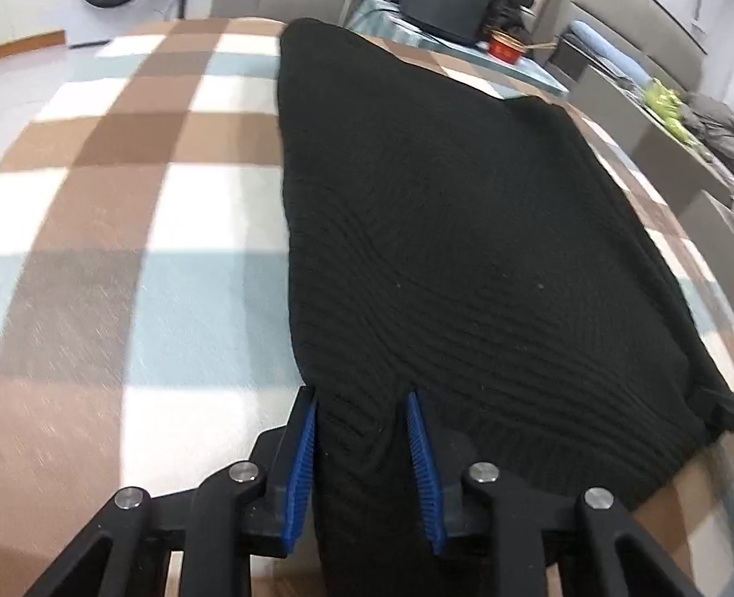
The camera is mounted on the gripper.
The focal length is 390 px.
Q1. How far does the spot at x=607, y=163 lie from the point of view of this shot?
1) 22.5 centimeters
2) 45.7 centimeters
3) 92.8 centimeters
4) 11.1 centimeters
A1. 2) 45.7 centimeters

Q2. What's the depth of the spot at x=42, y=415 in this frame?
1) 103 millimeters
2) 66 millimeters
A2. 1) 103 millimeters

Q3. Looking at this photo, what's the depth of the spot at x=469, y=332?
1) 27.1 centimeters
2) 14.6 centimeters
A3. 2) 14.6 centimeters

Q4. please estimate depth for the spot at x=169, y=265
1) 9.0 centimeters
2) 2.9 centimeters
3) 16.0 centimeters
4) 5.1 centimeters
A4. 3) 16.0 centimeters

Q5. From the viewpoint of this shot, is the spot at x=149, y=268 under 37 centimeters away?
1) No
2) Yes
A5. 2) Yes

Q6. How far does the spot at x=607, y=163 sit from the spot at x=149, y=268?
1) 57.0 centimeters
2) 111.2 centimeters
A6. 1) 57.0 centimeters

